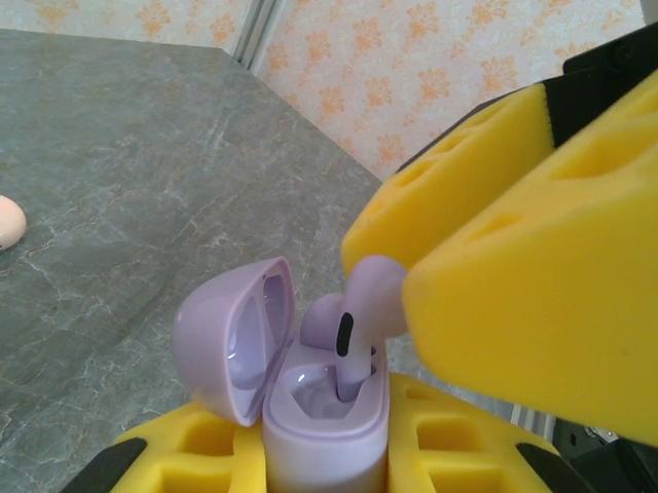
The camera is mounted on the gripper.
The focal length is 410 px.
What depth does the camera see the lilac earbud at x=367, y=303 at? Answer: 0.073 meters
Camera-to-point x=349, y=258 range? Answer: 0.084 meters
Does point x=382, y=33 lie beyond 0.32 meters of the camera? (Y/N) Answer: Y
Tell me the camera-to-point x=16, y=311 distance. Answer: 0.257 meters
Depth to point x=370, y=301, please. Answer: 0.073 meters
